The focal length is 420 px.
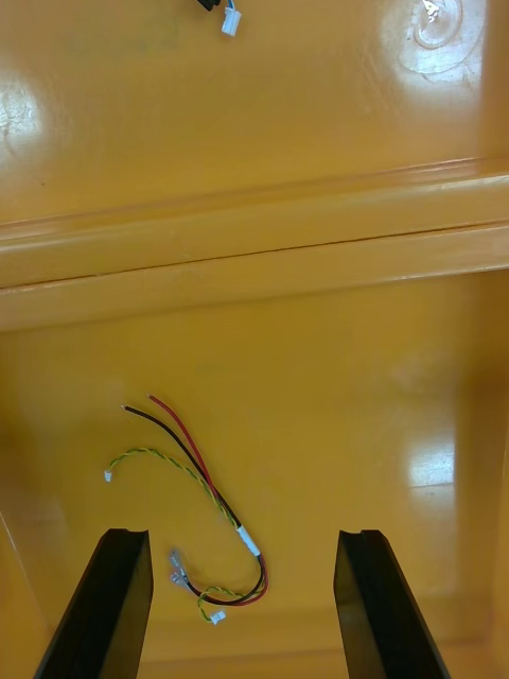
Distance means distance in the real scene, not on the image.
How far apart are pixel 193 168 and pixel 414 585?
286mm

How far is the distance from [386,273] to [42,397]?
0.616ft

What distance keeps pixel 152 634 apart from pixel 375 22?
37.2 cm

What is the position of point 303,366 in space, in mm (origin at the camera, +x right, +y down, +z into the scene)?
(31, 14, 220)

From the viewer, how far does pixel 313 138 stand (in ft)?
0.604

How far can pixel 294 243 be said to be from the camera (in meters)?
0.137

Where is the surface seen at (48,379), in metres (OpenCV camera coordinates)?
(-0.106, 0.021, 0.223)

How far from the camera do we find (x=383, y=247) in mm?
137

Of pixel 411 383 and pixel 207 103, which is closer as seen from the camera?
pixel 207 103

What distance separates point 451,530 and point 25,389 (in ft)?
0.867

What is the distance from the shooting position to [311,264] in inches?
5.46

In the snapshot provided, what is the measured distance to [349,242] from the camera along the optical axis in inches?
5.37

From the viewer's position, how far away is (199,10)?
6.62 inches

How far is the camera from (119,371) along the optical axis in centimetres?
22.2

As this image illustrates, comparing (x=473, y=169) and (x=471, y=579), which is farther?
(x=471, y=579)

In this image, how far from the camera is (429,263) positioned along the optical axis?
138 mm

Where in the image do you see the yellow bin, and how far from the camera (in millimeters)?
[428,467], 241 millimeters

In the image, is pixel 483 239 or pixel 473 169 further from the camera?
pixel 473 169
